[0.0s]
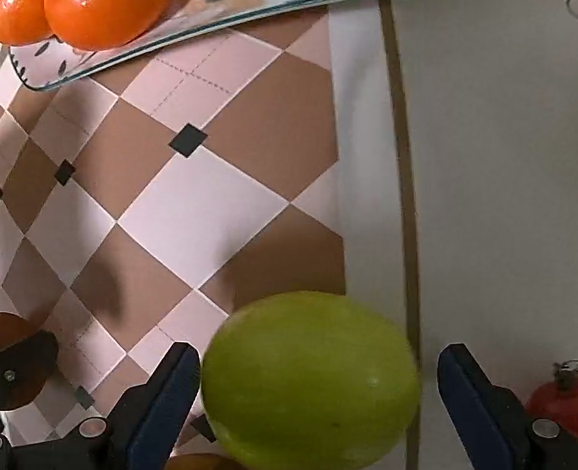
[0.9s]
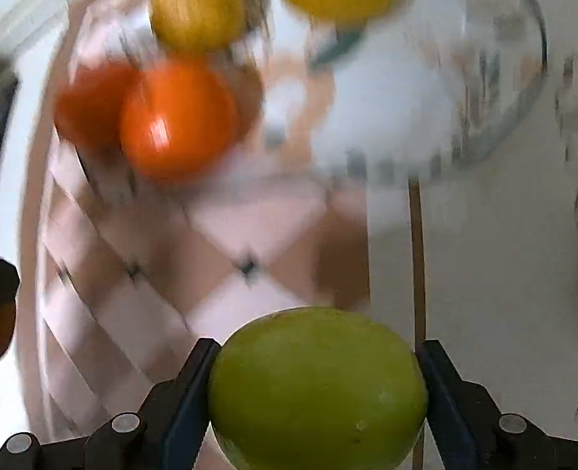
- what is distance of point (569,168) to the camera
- 0.137 m or so.
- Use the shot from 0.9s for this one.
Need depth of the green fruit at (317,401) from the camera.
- The depth is 0.080 m.
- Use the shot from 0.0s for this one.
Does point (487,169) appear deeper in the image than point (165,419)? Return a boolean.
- True
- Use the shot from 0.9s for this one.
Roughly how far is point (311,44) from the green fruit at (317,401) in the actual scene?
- I'd say 0.176 m.
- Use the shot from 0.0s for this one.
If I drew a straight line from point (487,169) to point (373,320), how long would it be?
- Roughly 0.063 m.
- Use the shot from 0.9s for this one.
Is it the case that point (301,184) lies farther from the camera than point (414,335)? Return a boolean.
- True
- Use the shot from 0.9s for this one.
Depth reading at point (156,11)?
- Point (156,11) sits about 0.175 m away.
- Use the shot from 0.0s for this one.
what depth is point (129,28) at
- About 0.131 m.
